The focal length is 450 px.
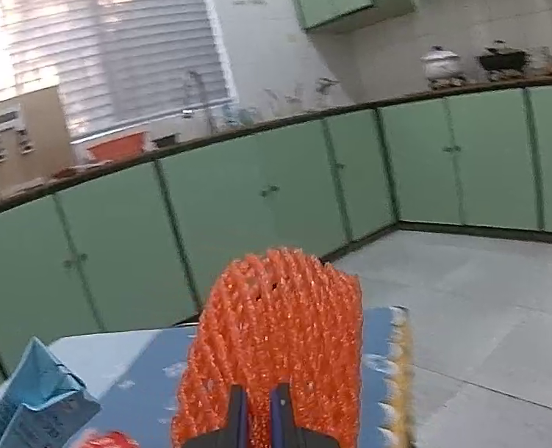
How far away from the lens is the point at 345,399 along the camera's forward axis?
0.417 ft

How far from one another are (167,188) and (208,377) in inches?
69.82

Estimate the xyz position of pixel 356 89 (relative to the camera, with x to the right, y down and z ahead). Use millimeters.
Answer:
(592, -1002, 3219)

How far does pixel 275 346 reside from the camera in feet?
0.45

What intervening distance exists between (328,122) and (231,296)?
2292 millimetres

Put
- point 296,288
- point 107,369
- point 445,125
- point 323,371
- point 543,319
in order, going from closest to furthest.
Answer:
point 323,371 < point 296,288 < point 107,369 < point 543,319 < point 445,125

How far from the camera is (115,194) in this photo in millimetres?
1707

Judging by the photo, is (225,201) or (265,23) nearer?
(225,201)

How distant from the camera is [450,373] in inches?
46.27

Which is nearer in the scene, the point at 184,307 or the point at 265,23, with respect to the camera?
the point at 184,307

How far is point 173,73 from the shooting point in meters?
2.42

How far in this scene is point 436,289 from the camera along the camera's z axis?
1756mm

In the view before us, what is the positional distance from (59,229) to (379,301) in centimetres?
129.3

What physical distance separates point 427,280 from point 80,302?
144.0 cm

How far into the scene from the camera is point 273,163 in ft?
7.04

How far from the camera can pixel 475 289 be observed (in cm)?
166.5

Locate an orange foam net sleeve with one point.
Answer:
[276,326]

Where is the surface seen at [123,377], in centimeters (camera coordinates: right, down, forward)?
(-19.0, 18.8, 51.5)
